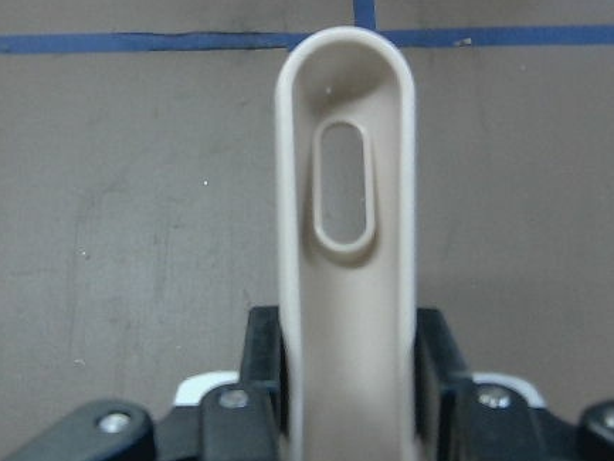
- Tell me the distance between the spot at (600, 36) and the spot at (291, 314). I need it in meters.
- They're about 0.238 meters apart.
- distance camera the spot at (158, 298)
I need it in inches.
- I'd say 10.9 inches.
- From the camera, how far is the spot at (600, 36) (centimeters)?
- The depth is 30.4 centimeters.
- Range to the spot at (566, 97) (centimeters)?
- About 29.7 centimeters.
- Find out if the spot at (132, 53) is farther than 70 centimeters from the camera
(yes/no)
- no
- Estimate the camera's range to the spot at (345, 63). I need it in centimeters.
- Close to 15.6 centimeters.
